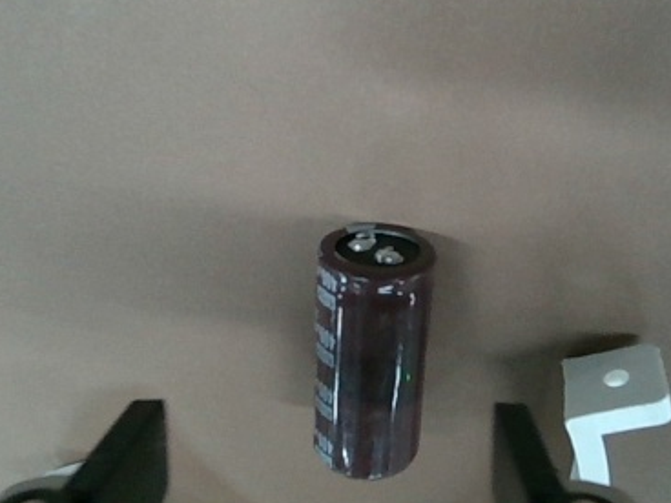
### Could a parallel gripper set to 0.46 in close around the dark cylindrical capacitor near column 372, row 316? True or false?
False.

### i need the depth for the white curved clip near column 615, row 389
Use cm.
Around 17.6 cm.

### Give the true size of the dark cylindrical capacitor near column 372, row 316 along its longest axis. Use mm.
Around 67 mm.

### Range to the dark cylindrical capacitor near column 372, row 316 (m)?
Around 0.169 m.

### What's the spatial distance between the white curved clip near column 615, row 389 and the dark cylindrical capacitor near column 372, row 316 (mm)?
Around 64 mm.

